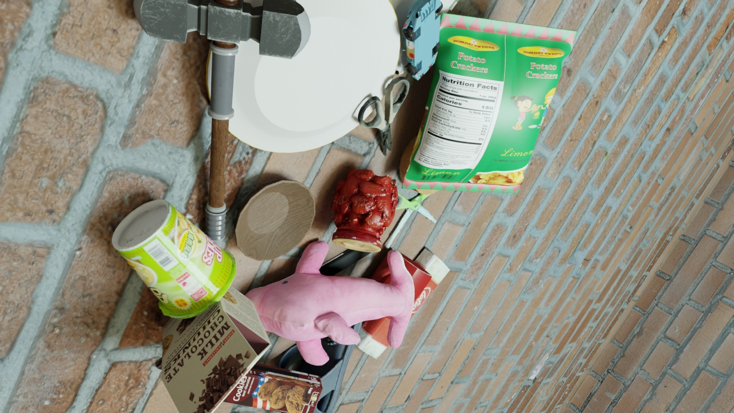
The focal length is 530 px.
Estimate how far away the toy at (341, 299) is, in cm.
74.3
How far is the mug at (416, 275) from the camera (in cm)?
88.4
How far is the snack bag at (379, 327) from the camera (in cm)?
98.1
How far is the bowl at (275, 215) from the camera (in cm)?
67.9
